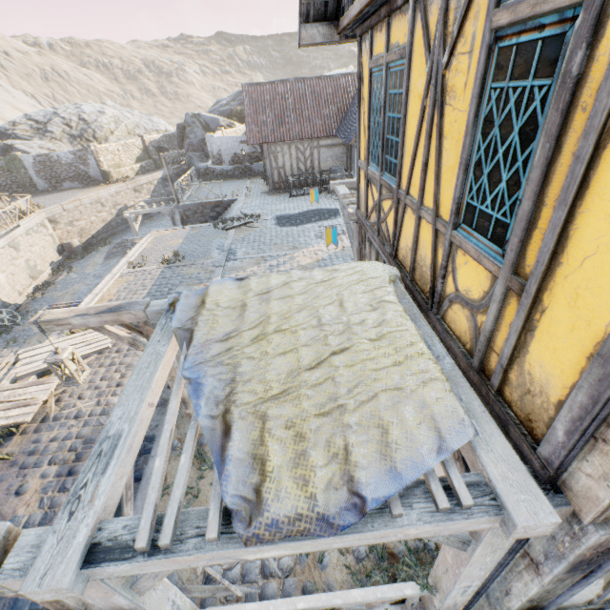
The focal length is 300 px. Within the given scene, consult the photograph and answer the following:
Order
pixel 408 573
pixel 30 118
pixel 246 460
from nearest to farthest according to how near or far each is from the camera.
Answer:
pixel 246 460
pixel 408 573
pixel 30 118

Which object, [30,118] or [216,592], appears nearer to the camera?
[216,592]

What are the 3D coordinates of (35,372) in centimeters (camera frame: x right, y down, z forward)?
(-652, 163, 739)

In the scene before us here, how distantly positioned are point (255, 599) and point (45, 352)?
781cm

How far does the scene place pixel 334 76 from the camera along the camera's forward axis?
19.4 m

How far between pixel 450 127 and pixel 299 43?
4331mm

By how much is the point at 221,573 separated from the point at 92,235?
2774 centimetres

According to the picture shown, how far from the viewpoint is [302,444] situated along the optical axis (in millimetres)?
2154

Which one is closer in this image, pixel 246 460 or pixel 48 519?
pixel 246 460

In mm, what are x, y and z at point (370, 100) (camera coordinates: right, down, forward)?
(997, -3121, 4656)

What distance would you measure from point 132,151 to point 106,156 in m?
3.20

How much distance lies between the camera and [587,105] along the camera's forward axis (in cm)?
142

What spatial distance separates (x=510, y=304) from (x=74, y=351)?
535cm

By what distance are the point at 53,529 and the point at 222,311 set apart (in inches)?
88.1

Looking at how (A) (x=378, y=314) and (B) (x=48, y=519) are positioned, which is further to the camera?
(B) (x=48, y=519)

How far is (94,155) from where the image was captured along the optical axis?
89.1ft

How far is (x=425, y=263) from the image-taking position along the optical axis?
3.39 metres

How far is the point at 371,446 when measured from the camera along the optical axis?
2.09m

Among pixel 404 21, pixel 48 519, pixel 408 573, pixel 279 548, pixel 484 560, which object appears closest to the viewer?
pixel 279 548

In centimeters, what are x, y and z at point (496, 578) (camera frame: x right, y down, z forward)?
(176, 252, 281)

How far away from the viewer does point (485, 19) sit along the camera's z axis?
197 centimetres

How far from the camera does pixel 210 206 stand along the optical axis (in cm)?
2006

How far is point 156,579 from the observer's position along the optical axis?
7.02ft
